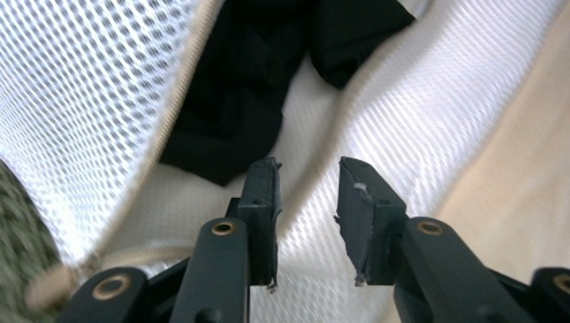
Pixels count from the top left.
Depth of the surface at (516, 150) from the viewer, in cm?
15.0 cm

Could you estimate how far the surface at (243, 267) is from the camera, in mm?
57 mm

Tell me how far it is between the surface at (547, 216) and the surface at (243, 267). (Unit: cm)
15.0 cm

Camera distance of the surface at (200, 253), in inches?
2.4 in

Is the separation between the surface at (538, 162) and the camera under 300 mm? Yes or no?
yes

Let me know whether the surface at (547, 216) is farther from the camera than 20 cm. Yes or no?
no

